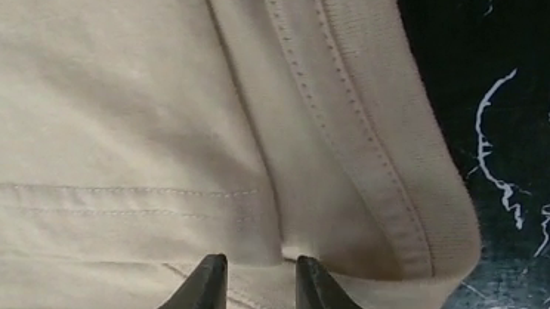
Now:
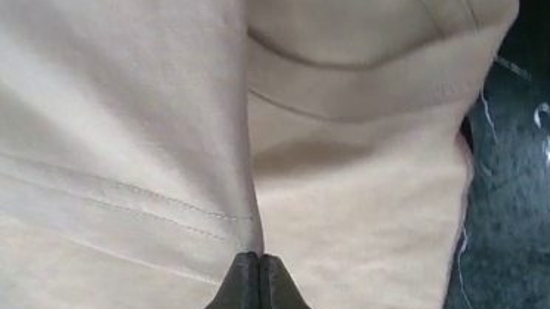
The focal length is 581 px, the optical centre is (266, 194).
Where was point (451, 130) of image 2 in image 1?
out of view
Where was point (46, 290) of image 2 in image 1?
out of view
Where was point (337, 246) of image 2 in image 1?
out of view
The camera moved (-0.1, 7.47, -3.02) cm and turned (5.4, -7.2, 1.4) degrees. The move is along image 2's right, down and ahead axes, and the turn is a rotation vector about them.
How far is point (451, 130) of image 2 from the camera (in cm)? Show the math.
In image 1: out of view, so can't triangulate
Estimated depth: about 17.5 cm
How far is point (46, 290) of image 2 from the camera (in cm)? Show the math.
In image 1: out of view, so can't triangulate
Estimated depth: about 30.7 cm
